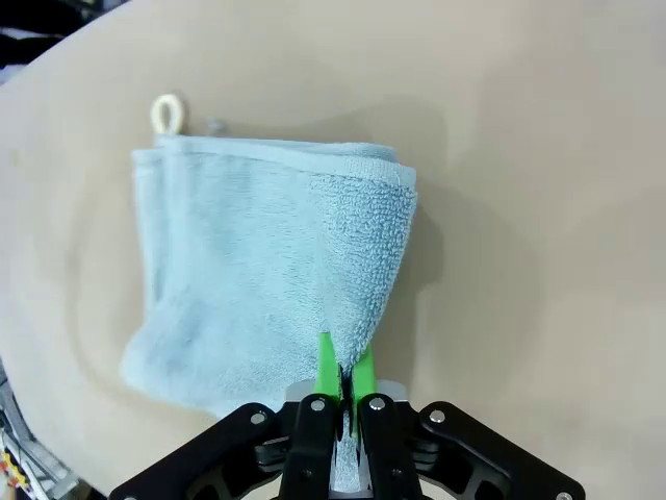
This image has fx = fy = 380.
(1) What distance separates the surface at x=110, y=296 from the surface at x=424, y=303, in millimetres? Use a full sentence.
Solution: In the real scene, the surface at x=110, y=296 and the surface at x=424, y=303 are separated by 258 mm, point to point.
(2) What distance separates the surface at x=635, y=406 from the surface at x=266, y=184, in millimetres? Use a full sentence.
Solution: In the real scene, the surface at x=635, y=406 and the surface at x=266, y=184 are separated by 248 mm, point to point.
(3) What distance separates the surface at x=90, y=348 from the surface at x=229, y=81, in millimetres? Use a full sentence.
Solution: In the real scene, the surface at x=90, y=348 and the surface at x=229, y=81 are separated by 301 mm, point to point.
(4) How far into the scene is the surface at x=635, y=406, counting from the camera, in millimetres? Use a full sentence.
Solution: The image puts the surface at x=635, y=406 at a depth of 161 mm.
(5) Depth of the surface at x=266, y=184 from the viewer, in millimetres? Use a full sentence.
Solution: The distance between the lens and the surface at x=266, y=184 is 182 mm.
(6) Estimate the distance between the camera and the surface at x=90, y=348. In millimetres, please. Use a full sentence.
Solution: The surface at x=90, y=348 has a depth from the camera of 325 mm.
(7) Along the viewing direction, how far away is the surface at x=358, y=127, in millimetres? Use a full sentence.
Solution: The range from the camera to the surface at x=358, y=127 is 182 mm.
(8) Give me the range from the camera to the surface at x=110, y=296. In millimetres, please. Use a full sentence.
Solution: The image puts the surface at x=110, y=296 at a depth of 286 mm.
